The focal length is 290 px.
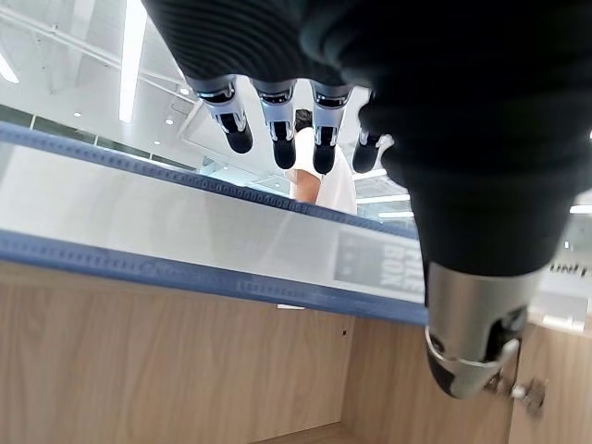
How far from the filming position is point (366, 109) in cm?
6.1

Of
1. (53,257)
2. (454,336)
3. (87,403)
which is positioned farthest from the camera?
(87,403)

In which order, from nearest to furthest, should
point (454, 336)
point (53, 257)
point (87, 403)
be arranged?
point (454, 336)
point (53, 257)
point (87, 403)

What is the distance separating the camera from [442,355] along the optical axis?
3.04 inches

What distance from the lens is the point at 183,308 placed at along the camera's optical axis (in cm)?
47.6

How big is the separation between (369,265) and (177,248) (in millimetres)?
84

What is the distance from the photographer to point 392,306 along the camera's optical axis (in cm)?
13.2

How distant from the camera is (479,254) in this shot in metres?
0.06

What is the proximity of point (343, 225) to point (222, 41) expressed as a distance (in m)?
0.09

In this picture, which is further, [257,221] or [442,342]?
[257,221]

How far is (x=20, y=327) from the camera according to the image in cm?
36.1

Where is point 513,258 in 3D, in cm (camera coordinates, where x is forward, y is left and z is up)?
(6.2, -4.5, -0.4)

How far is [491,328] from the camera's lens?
0.07 meters

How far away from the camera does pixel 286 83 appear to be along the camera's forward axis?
0.314 ft

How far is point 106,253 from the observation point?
4.33 inches

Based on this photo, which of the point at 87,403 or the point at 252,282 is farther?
the point at 87,403

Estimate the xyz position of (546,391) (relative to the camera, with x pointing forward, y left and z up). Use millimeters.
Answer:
(422, -357, -225)

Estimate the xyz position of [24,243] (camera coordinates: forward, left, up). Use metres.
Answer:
(0.103, 0.099, -0.002)

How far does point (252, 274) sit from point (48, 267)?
7.4 centimetres

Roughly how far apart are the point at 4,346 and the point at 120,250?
1.311 feet

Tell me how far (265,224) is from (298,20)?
0.08m

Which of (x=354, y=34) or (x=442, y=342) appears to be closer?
(x=354, y=34)

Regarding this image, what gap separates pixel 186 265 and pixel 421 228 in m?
0.09
